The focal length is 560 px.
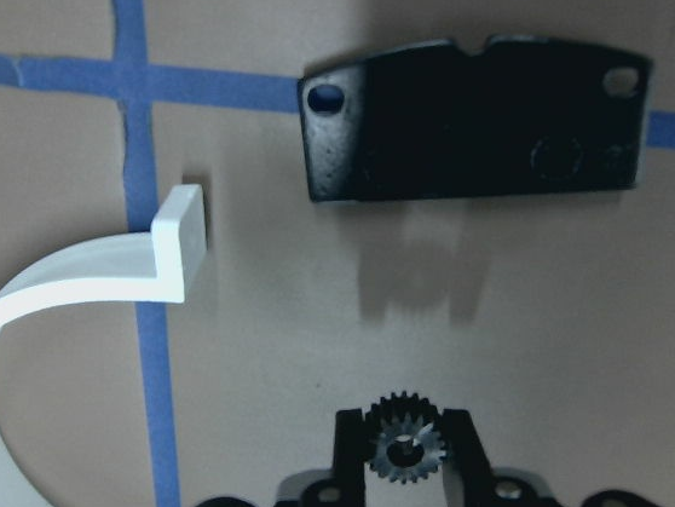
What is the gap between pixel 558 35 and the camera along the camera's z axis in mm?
143

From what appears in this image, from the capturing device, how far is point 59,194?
17.3 centimetres

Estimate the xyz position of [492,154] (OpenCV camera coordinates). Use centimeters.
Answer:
(4.1, -2.6, 14.7)

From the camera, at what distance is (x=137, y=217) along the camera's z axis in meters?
0.174

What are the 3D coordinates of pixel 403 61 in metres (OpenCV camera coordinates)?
(0.016, -0.048, 0.139)

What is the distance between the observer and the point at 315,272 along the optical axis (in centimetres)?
17.8

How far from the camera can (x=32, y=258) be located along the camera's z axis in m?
0.183

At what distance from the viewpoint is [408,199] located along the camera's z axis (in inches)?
6.06

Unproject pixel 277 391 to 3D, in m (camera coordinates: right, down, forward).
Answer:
(-0.021, 0.049, 0.200)

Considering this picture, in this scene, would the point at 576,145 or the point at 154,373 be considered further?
the point at 154,373

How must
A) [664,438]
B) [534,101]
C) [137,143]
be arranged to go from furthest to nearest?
1. [664,438]
2. [137,143]
3. [534,101]

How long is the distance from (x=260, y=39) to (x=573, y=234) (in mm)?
106

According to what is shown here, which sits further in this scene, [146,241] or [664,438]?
[664,438]

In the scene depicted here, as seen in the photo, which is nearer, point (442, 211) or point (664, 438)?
point (442, 211)

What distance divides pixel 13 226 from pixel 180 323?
5.9 cm

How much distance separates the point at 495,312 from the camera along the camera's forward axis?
17.9 cm

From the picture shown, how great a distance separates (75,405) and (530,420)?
0.164 metres

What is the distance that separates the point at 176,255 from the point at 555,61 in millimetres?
109

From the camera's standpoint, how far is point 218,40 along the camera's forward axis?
15.0 cm

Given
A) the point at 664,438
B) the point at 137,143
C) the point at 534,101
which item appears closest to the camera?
the point at 534,101

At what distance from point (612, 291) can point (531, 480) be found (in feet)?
0.273

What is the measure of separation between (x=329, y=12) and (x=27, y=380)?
0.165 m

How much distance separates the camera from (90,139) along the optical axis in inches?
6.47
